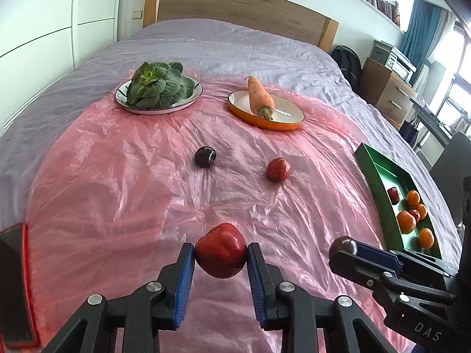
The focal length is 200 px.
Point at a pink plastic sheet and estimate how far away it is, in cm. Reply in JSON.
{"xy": [119, 192], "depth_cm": 20.6}
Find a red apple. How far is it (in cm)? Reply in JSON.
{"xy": [220, 253], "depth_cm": 10.9}
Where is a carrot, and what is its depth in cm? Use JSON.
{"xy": [260, 100], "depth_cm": 34.7}
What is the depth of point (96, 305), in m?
0.061
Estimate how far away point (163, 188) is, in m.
0.223
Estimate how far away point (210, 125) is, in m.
0.318
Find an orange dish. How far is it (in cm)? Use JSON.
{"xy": [289, 116], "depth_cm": 39.7}
